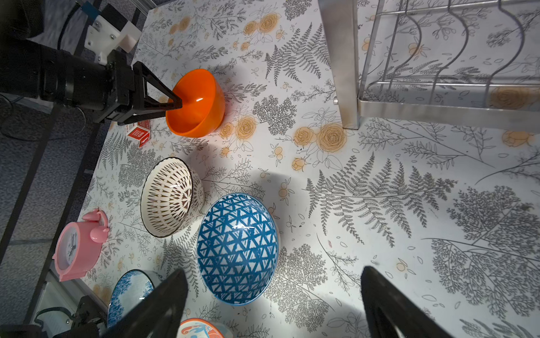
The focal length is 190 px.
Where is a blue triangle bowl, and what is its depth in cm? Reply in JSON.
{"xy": [236, 248], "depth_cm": 26.8}
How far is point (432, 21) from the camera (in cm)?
23.8
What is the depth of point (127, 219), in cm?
40.9
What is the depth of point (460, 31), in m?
0.223
